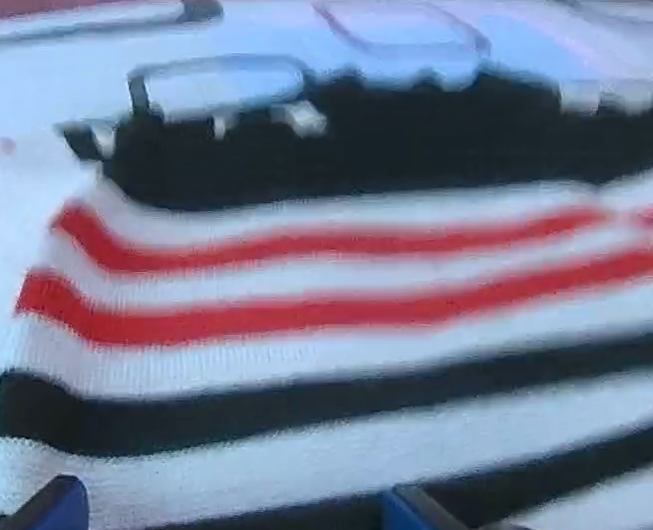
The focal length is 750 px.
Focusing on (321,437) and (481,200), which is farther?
(481,200)

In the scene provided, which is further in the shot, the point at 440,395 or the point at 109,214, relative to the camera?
the point at 109,214

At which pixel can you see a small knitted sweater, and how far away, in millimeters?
(406, 344), 204 millimeters

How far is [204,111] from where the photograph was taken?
0.357 metres

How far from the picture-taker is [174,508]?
0.154 m

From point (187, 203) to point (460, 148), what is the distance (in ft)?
0.449

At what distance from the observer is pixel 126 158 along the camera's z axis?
0.937 ft

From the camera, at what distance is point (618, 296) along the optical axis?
0.742ft

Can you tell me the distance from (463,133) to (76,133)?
0.179 m

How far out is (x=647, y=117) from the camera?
0.391m

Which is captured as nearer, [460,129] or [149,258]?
[149,258]

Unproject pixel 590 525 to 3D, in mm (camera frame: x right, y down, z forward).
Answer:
(65, 61, 164)

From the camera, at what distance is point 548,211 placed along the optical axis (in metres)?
0.264

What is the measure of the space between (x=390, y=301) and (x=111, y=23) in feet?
1.205

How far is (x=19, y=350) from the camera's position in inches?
6.53

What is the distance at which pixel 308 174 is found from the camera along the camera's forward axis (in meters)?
0.285

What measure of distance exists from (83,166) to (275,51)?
8.10 inches

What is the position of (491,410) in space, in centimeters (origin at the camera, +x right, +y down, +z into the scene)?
(4.4, 3.8, 19.0)
